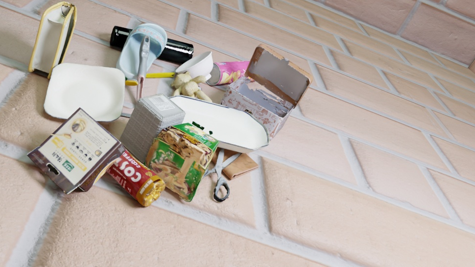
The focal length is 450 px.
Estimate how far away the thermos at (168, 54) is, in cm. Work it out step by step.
Edges: (110, 35), (192, 56)
True span across the view: about 25.3 cm
Span in pixels = sqrt((192 - 110)^2 + (56 - 35)^2) = 85 px
Depth = focal length * true span / span in pixels = 450 * 25.3 / 85 = 133.9 cm
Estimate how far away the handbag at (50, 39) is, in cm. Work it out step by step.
Edges: (64, 1), (44, 76)
True span across the view: about 18.4 cm
Span in pixels = sqrt((64 - 44)^2 + (76 - 1)^2) = 78 px
Depth = focal length * true span / span in pixels = 450 * 18.4 / 78 = 106.2 cm
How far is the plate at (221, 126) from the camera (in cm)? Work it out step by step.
Edges: (171, 100), (264, 128)
True span across the view: about 22.5 cm
Span in pixels = sqrt((264 - 171)^2 + (128 - 100)^2) = 97 px
Depth = focal length * true span / span in pixels = 450 * 22.5 / 97 = 104.4 cm
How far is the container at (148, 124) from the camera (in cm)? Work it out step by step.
Edges: (170, 99), (126, 148)
True span across the view: about 13.7 cm
Span in pixels = sqrt((170 - 126)^2 + (148 - 99)^2) = 66 px
Depth = focal length * true span / span in pixels = 450 * 13.7 / 66 = 93.4 cm
